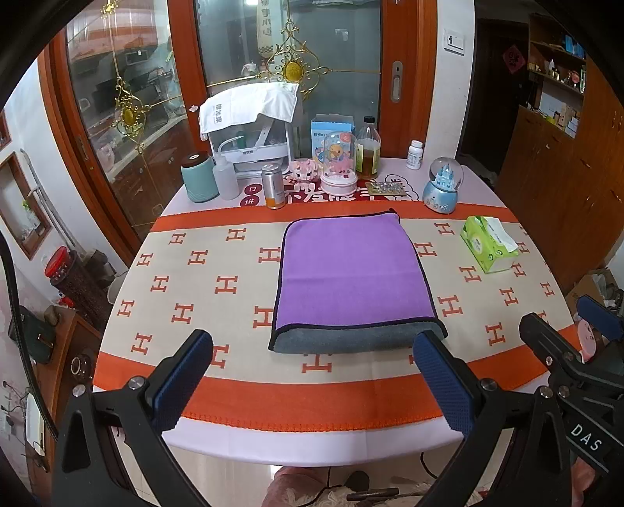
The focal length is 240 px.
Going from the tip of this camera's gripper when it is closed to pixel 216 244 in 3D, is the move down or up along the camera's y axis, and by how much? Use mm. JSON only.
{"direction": "up", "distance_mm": 82}

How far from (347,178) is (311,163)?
10.9 cm

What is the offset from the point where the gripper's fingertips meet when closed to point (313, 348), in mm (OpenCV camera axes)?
(5, 94, 225)

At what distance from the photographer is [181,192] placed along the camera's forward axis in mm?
730

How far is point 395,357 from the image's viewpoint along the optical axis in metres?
0.351

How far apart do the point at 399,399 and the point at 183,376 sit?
33.3cm

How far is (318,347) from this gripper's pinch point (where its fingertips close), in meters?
0.244

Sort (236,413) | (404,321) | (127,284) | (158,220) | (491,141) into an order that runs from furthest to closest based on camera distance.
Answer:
1. (491,141)
2. (158,220)
3. (127,284)
4. (404,321)
5. (236,413)

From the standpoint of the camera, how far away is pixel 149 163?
0.845 meters

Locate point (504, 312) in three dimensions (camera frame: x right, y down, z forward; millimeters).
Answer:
(409, 102, 376)

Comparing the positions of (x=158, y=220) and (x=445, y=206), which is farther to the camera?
(x=158, y=220)

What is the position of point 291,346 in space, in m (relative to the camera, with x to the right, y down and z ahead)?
(-0.029, 0.128, 0.357)

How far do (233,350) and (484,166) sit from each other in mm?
3521

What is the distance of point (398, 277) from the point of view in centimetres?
44.9

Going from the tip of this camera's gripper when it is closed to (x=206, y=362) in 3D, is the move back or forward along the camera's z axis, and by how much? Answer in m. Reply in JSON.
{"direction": "back", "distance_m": 0.030}

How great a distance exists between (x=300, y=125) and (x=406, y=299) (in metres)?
0.657

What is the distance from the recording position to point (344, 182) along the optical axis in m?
0.619

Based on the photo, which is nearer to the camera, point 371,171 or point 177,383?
point 177,383

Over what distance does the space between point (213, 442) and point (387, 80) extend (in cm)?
104.2

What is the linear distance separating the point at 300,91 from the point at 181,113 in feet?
1.570

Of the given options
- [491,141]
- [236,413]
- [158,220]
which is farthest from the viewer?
[491,141]

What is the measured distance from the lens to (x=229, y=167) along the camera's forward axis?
0.604 metres

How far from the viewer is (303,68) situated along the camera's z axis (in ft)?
1.942

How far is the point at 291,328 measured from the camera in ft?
1.236

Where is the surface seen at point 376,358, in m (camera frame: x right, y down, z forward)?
(0.106, 0.150, 0.354)

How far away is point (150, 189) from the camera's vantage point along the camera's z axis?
0.955 meters
